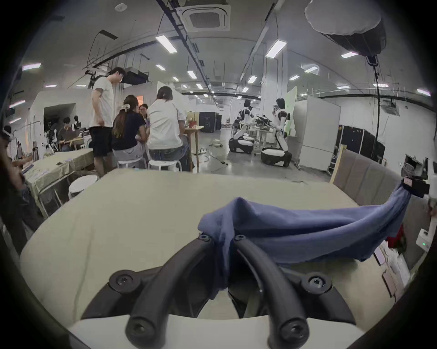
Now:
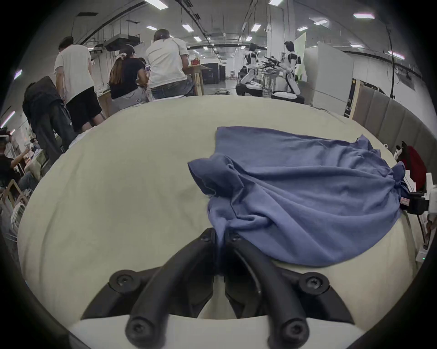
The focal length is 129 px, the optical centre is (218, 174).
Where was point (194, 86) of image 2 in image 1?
[189, 148]
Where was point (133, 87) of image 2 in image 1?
[133, 143]
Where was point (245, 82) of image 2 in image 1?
[237, 137]
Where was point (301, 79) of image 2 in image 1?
[289, 134]
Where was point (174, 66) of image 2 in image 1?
[172, 133]
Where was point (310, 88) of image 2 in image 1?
[298, 141]
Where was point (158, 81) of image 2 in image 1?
[156, 144]
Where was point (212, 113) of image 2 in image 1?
[199, 213]
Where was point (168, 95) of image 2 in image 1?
[164, 159]
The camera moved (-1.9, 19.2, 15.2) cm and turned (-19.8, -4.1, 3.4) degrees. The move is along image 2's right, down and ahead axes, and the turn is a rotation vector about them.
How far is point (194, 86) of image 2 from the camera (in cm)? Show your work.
In image 1: (189, 148)
Lens distortion: too large to triangulate
Depth ≈ 129.8 cm
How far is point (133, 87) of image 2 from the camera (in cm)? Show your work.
In image 1: (133, 143)
Lens distortion: too large to triangulate
Depth ≈ 89.1 cm
